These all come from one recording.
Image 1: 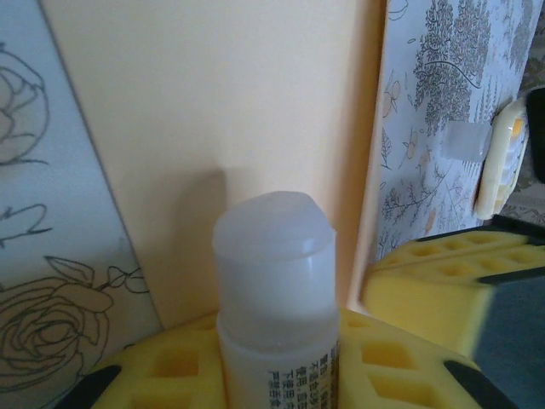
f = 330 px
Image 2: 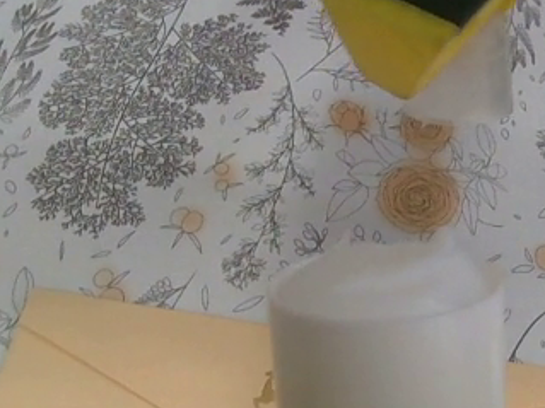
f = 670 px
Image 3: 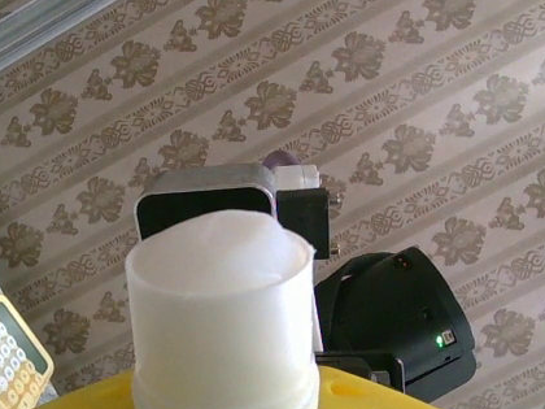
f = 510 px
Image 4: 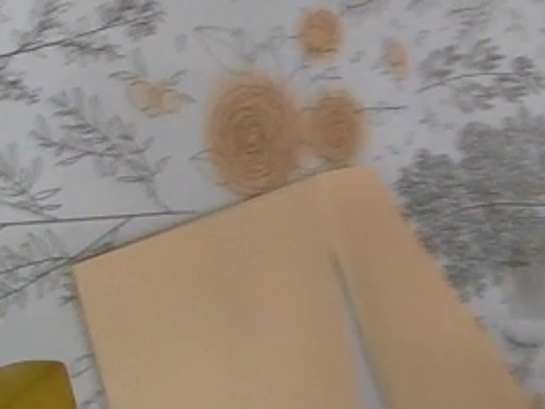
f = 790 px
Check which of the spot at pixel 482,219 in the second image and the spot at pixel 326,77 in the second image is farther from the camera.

spot at pixel 326,77 in the second image

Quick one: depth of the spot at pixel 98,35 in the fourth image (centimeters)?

25.5

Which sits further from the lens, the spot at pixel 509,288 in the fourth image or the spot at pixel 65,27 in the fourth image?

spot at pixel 509,288 in the fourth image

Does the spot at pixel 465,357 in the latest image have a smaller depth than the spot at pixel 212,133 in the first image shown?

no

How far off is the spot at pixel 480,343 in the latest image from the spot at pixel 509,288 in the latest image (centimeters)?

4.1

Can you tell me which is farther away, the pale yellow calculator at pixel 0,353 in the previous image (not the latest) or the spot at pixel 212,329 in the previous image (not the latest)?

pale yellow calculator at pixel 0,353 in the previous image (not the latest)

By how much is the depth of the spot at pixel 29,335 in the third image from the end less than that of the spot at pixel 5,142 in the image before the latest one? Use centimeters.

40.3

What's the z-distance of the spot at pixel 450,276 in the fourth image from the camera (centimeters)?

35.9

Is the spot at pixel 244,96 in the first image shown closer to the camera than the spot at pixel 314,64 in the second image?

yes

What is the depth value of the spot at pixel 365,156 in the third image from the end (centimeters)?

32.0

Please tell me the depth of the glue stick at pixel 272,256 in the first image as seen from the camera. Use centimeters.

5.2

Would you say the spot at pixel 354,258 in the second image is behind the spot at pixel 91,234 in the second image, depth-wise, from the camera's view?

no

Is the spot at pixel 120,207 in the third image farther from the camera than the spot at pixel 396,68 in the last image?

yes

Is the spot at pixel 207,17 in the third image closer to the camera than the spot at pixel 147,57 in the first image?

no

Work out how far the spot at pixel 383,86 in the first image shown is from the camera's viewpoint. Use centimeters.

13.3

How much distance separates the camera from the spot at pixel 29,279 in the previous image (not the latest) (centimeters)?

69.4

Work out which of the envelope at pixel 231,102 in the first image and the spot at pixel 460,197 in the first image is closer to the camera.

envelope at pixel 231,102 in the first image

